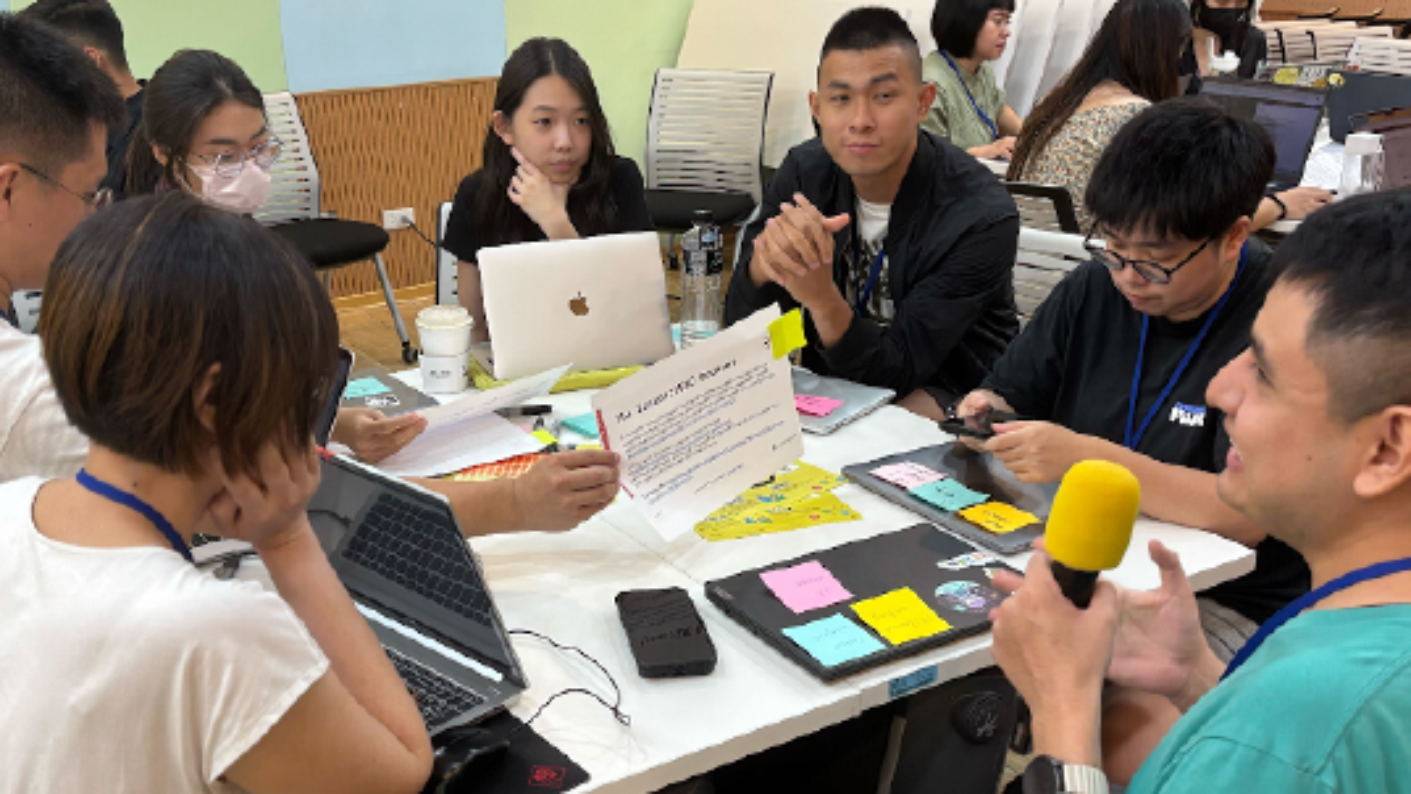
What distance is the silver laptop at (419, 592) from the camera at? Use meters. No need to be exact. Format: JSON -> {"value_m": 1.41}
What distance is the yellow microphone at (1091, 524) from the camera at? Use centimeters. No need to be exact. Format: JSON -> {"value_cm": 111}
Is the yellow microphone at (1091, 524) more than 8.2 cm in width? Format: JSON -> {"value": false}
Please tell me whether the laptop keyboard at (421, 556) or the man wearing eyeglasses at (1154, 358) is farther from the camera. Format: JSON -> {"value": "man wearing eyeglasses"}
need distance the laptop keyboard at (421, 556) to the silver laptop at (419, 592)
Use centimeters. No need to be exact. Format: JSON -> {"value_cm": 5}
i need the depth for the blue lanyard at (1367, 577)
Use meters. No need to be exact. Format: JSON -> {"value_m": 0.99}
